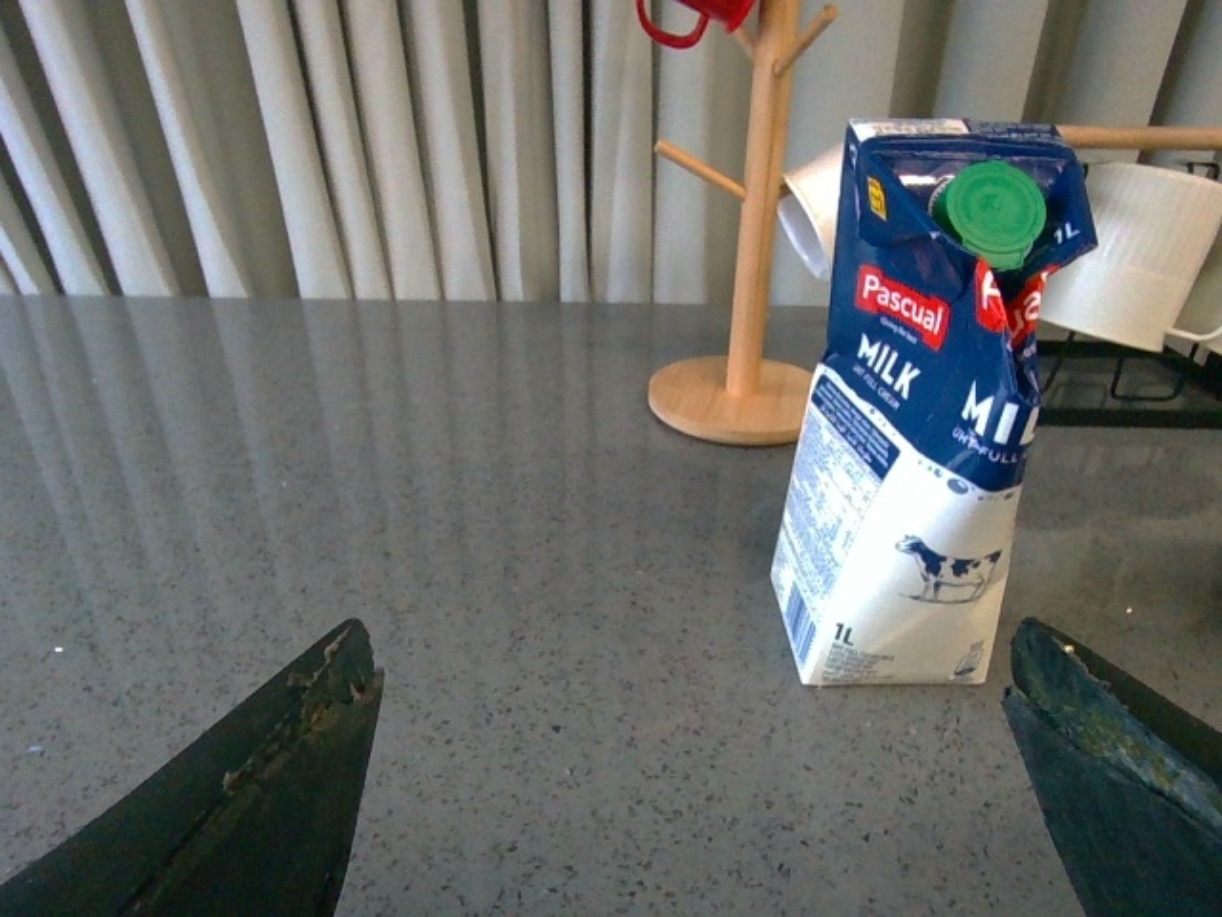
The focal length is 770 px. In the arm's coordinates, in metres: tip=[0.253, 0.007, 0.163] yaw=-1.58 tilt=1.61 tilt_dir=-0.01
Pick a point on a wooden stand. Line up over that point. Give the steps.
Wooden stand: pixel (739, 400)
Going straight down, the gripper lands: below the image
Error right in the image ≈ 0.079 m
Error up in the image ≈ 0.391 m
Image right, in the arm's axes = (cos(yaw), sin(yaw)) = (cos(-1.58), sin(-1.58)) = (-0.009, -1.000)
Image up, in the arm's axes = (-sin(yaw), cos(yaw)) = (1.000, -0.009)
Move = error right * image right + error up * image up = 0.079 * (-0.009, -1.000) + 0.391 * (1.000, -0.009) = (0.390, -0.083) m
Target = tip + move = (0.253, 0.007) + (0.390, -0.083) = (0.643, -0.076) m
Distance to move = sqrt(0.390^2 + (-0.083)^2) = 0.399 m
Lined up before moving (within 0.02 m)? 0.399 >= 0.02, so no
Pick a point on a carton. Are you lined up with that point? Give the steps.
Carton: pixel (923, 409)
Going straight down, the gripper lands: below the image
Error right in the image ≈ 0.092 m
Error up in the image ≈ 0.145 m
Image right, in the arm's axes = (cos(yaw), sin(yaw)) = (cos(-1.58), sin(-1.58)) = (-0.009, -1.000)
Image up, in the arm's axes = (-sin(yaw), cos(yaw)) = (1.000, -0.009)
Move = error right * image right + error up * image up = 0.092 * (-0.009, -1.000) + 0.145 * (1.000, -0.009) = (0.144, -0.093) m
Target = tip + move = (0.253, 0.007) + (0.144, -0.093) = (0.397, -0.086) m
Distance to move = sqrt(0.144^2 + (-0.093)^2) = 0.171 m
Lined up (within 0.02 m)? 0.171 >= 0.02, so no
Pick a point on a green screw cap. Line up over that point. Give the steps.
Green screw cap: pixel (990, 205)
Going straight down, the gripper lands: below the image
Error right in the image ≈ 0.102 m
Error up in the image ≈ 0.154 m
Image right, in the arm's axes = (cos(yaw), sin(yaw)) = (cos(-1.58), sin(-1.58)) = (-0.009, -1.000)
Image up, in the arm's axes = (-sin(yaw), cos(yaw)) = (1.000, -0.009)
Move = error right * image right + error up * image up = 0.102 * (-0.009, -1.000) + 0.154 * (1.000, -0.009) = (0.153, -0.103) m
Target = tip + move = (0.253, 0.007) + (0.153, -0.103) = (0.406, -0.096) m
Distance to move = sqrt(0.153^2 + (-0.103)^2) = 0.184 m
Lined up before moving (within 0.02 m)? 0.184 >= 0.02, so no
